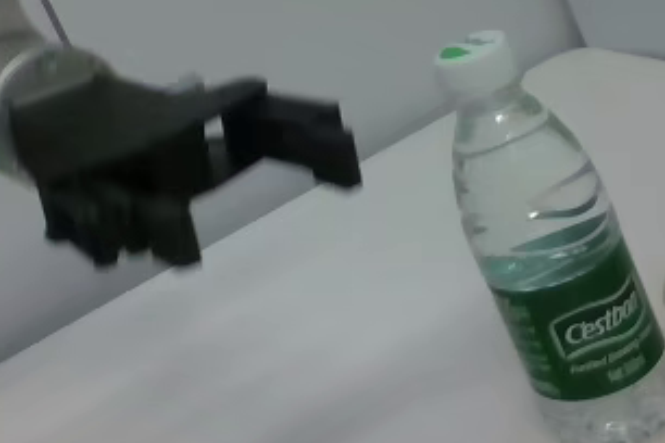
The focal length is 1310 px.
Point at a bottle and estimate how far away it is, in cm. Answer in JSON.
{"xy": [540, 222], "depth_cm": 50.9}
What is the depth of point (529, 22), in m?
1.005
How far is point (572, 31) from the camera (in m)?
1.013
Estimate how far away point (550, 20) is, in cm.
100.9
